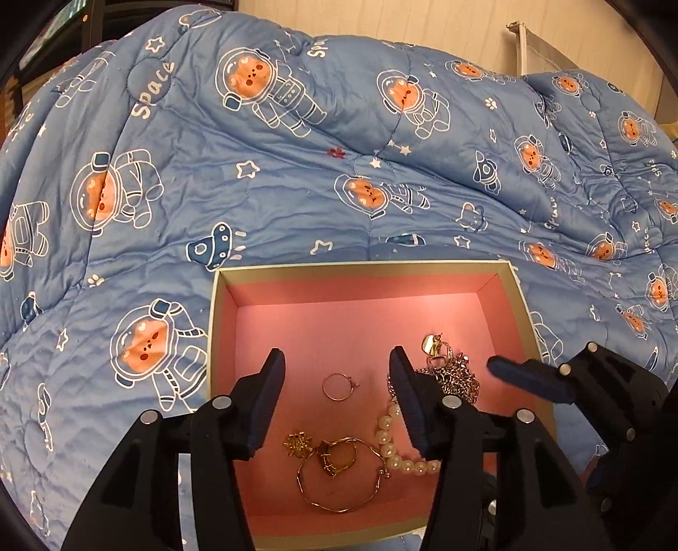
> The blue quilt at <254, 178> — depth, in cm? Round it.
Around 25 cm.
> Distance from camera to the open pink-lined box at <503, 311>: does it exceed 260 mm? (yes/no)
No
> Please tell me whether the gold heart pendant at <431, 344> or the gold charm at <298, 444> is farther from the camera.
I think the gold heart pendant.
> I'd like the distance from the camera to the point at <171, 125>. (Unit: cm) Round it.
Looks like 18 cm.
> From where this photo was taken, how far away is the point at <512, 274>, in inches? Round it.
6 in.
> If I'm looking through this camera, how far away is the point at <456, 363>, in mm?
It's roughly 169 mm from the lens.
